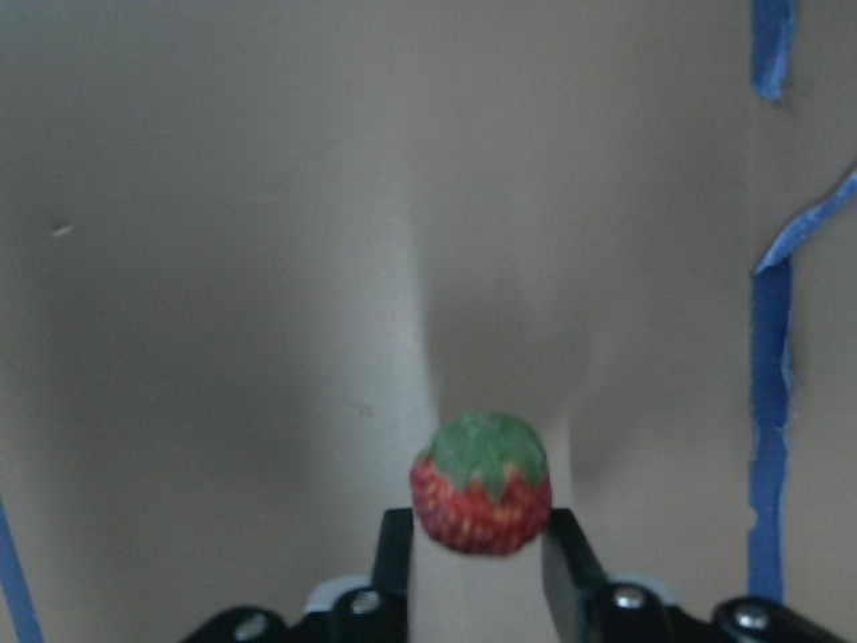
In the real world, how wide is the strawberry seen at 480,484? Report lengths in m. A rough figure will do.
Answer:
About 0.03 m, judging by the image.
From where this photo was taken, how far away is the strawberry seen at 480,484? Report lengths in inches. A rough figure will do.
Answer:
6 in from the camera.
